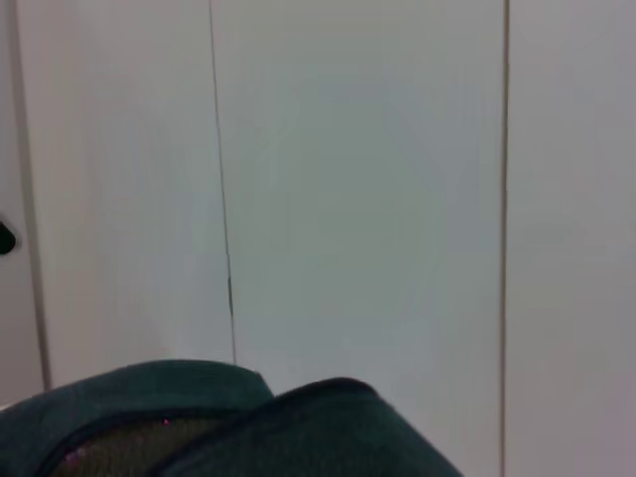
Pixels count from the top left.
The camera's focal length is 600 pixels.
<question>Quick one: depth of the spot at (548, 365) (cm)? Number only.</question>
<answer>42.4</answer>
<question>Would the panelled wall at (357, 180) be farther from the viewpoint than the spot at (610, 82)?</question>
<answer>yes</answer>
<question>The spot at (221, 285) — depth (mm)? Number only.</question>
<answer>718</answer>
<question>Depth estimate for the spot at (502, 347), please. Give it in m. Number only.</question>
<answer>0.448</answer>
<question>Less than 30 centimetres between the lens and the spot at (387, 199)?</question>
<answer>no</answer>
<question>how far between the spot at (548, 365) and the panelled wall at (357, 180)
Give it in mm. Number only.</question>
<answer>215</answer>
